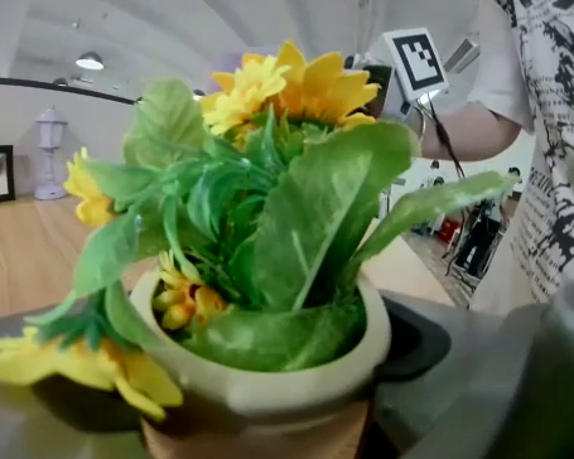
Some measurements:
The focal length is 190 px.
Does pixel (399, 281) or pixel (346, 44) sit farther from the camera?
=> Pixel (346, 44).
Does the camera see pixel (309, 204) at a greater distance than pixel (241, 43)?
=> No.
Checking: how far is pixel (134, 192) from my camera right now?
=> Approximately 0.2 feet.
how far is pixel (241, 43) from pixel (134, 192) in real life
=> Approximately 17.1 feet.
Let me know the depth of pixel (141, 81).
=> Approximately 12.2 feet.
